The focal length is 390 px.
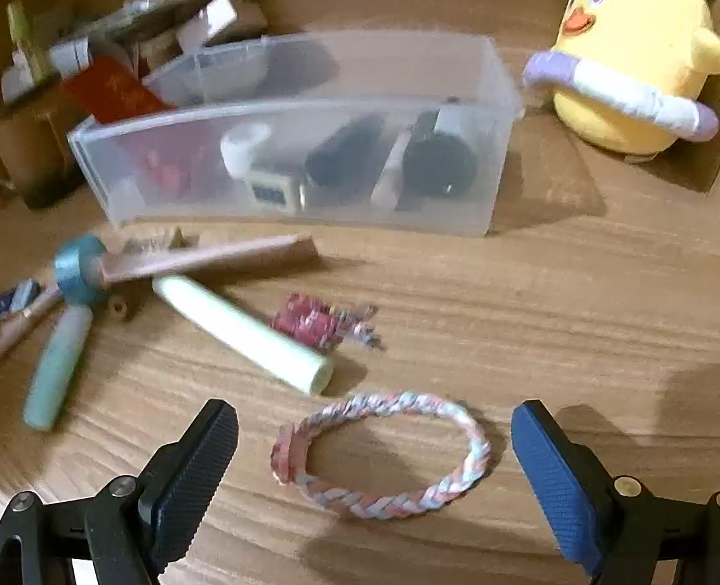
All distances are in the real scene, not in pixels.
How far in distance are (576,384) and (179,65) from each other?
0.36 metres

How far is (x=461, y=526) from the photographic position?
110 mm

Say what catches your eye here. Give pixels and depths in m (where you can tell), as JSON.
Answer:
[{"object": "clear plastic bin", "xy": [315, 212]}, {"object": "wooden table", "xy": [569, 295], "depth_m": 0.170}, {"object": "teal tape roll", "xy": [81, 269], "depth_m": 0.168}, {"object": "pale green stick", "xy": [246, 332], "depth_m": 0.155}, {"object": "yellow bunny plush", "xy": [633, 47], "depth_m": 0.171}]

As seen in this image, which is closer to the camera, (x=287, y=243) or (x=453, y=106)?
(x=453, y=106)

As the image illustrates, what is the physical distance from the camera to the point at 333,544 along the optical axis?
0.359ft

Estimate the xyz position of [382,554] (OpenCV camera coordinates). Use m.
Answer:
(0.007, 0.084, 0.106)

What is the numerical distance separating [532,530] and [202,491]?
10.4 cm

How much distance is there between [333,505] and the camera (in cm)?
11.5

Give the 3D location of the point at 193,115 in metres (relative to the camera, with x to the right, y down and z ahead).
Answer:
(-0.083, -0.088, 0.169)

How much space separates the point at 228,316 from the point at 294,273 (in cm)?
4.4

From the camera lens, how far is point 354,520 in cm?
11.4

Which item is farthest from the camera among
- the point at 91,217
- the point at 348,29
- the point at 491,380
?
the point at 348,29

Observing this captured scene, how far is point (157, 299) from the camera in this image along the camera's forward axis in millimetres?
190

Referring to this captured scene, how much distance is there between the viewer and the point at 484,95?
0.823ft

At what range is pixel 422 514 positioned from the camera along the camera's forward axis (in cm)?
11.4

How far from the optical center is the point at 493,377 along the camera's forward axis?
147mm

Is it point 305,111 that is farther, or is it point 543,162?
point 543,162

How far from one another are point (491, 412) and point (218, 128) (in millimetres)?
179
